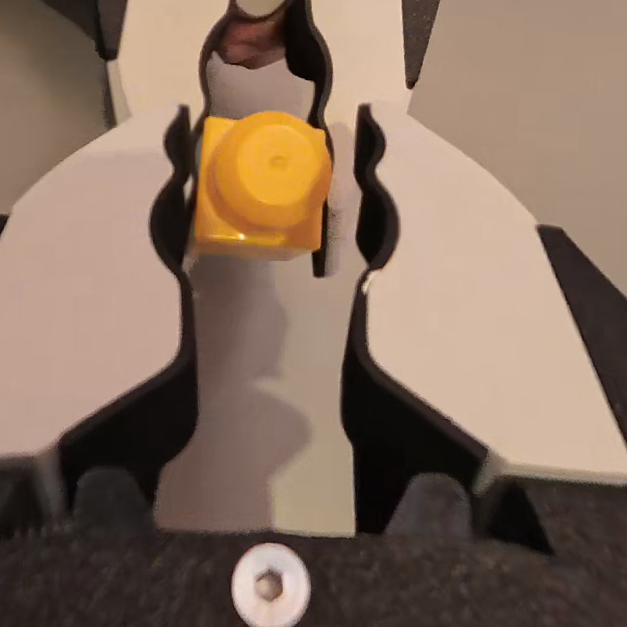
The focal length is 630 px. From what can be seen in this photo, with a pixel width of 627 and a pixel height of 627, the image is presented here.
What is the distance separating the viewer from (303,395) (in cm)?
29.8

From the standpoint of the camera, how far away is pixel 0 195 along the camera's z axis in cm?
28.5

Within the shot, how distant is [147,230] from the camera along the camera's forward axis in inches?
3.52

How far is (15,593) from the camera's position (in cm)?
5.4

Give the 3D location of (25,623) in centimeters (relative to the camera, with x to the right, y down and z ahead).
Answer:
(-2.2, 2.1, 5.3)

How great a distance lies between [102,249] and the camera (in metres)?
0.086

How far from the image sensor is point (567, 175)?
1.121 feet

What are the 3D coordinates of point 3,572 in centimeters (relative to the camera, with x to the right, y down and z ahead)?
(-2.5, 1.9, 5.5)

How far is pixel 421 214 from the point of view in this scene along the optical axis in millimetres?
95

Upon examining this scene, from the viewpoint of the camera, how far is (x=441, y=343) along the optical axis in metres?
0.079

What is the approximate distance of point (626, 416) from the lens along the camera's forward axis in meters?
0.074
